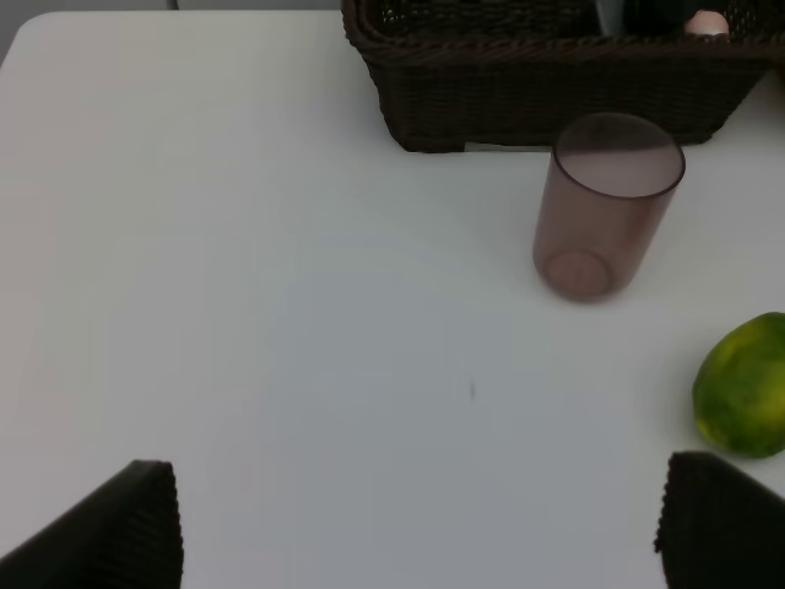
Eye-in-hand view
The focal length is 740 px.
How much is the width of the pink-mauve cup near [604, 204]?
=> 64 millimeters
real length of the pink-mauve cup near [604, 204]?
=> 108 millimeters
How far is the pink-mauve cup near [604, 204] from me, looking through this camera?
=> 371 millimeters
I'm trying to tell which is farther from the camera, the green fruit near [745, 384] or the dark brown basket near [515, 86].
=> the dark brown basket
